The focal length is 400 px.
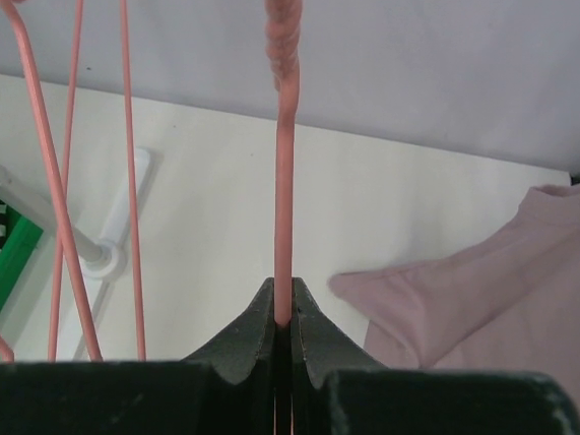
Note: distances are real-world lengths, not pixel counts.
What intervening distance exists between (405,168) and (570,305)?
1.219 feet

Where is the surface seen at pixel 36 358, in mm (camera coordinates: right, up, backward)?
(-335, -186, -517)

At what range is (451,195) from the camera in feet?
2.082

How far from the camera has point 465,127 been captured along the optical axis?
0.624m

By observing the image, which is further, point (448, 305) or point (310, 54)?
point (310, 54)

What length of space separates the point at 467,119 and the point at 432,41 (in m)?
0.160

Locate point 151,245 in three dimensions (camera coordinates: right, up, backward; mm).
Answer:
(-203, -41, -586)

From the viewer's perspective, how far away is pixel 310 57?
1.838 ft

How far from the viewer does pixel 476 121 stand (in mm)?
606

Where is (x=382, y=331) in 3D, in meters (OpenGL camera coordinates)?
(0.127, -0.157, -0.539)

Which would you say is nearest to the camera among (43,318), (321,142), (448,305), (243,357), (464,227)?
(243,357)

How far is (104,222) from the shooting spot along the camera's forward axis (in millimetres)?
599

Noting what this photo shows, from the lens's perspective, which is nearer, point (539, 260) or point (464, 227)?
point (539, 260)

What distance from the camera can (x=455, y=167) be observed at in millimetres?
656

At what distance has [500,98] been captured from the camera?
0.557 metres

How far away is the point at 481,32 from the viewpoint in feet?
1.555

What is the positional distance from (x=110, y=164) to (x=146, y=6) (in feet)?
0.794

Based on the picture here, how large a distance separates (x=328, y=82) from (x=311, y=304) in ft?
1.755

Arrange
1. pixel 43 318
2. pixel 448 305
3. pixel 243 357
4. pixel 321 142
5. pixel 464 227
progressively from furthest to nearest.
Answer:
pixel 321 142 → pixel 464 227 → pixel 43 318 → pixel 448 305 → pixel 243 357

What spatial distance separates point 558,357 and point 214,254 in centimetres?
42.8

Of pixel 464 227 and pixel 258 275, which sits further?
pixel 464 227

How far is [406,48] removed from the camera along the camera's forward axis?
0.517 m

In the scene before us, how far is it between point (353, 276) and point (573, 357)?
27.9 centimetres
